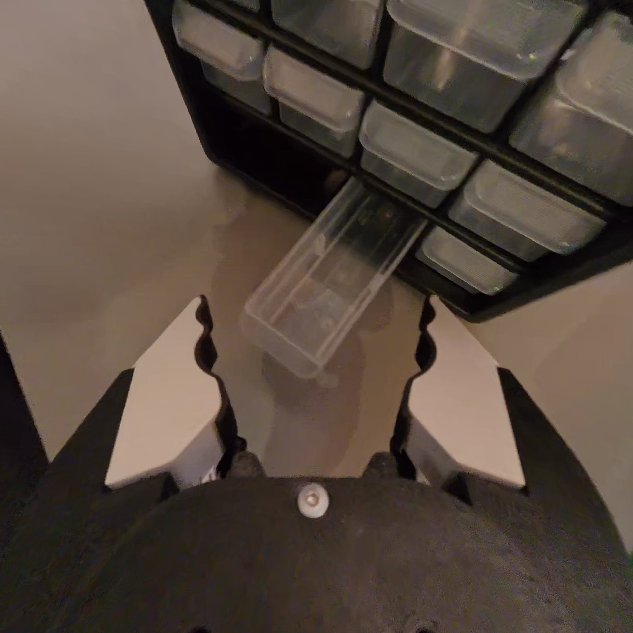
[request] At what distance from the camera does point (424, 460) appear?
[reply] Around 6.8 centimetres.
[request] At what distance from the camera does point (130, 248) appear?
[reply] Around 21.1 centimetres.
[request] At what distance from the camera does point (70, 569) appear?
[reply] Around 4.4 centimetres.
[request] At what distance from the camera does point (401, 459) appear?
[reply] Around 17.6 centimetres.
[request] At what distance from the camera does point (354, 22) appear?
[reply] Around 10.6 centimetres.
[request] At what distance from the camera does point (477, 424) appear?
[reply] Around 6.8 centimetres.
